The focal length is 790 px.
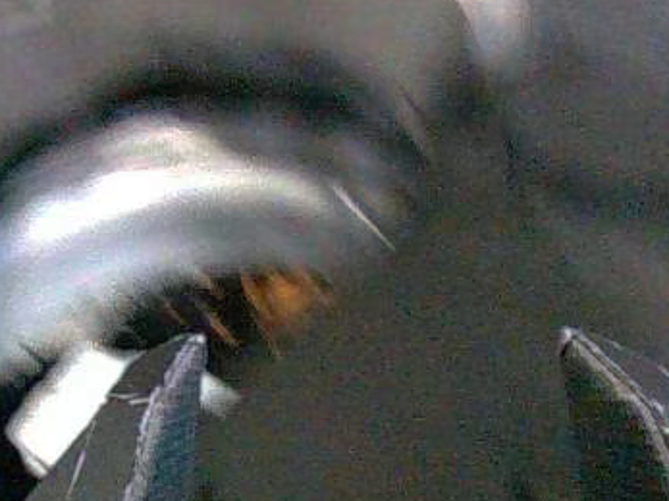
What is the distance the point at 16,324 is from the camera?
47.4cm

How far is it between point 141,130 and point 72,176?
1.97 inches

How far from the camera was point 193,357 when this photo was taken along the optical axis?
106 millimetres

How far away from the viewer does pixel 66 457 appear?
8.3cm

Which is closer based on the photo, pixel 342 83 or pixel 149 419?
pixel 149 419

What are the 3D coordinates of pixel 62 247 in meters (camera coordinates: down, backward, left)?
(-0.002, -0.475, 0.168)

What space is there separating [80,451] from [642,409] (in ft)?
0.204

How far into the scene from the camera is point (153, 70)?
0.453 metres

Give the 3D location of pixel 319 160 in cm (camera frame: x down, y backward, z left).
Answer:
(-5.3, -46.5, 1.0)

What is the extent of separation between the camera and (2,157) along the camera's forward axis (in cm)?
40.9

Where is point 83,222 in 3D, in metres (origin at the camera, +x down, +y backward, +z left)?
(-0.017, -0.475, 0.154)

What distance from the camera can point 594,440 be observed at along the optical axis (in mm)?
102

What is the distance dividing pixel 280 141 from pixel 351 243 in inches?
3.03

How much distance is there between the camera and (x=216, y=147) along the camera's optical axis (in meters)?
0.479

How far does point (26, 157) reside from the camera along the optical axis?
427 mm

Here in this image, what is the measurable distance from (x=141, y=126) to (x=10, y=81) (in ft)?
0.309

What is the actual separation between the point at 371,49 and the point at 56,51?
165 millimetres

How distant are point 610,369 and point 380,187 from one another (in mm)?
361

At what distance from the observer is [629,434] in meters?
0.090
